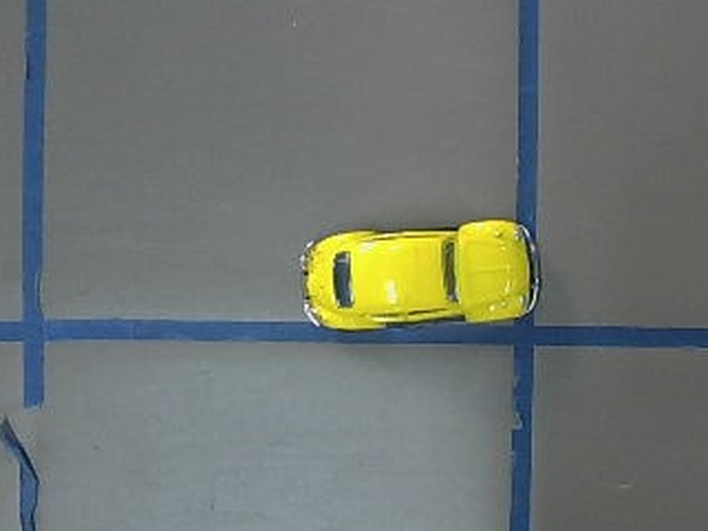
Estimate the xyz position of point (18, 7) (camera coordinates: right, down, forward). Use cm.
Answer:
(-16.2, -12.5, 53.1)

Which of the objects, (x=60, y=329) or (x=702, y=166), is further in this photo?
(x=60, y=329)

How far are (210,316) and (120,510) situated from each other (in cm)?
10.5

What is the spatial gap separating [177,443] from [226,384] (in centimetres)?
3.8

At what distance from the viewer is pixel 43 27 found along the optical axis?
1.737 feet

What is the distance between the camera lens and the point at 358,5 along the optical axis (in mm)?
512

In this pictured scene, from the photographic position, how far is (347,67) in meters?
0.512

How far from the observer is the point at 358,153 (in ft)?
1.676

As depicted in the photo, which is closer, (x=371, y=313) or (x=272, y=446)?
(x=371, y=313)

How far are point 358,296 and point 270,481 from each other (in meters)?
0.109

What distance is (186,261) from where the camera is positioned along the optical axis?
518mm

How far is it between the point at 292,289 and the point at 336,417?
2.63 inches

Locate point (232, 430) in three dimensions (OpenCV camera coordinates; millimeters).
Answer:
(-59, 82, 511)

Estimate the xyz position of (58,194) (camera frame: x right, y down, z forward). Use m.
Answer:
(-0.143, -0.034, 0.526)

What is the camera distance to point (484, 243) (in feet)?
1.548

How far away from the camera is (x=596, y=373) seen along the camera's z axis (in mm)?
492

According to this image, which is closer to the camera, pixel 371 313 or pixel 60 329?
pixel 371 313

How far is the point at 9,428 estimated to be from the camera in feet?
1.717

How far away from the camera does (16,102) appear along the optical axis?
1.737 feet

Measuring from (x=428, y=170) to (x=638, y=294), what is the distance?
0.120 m
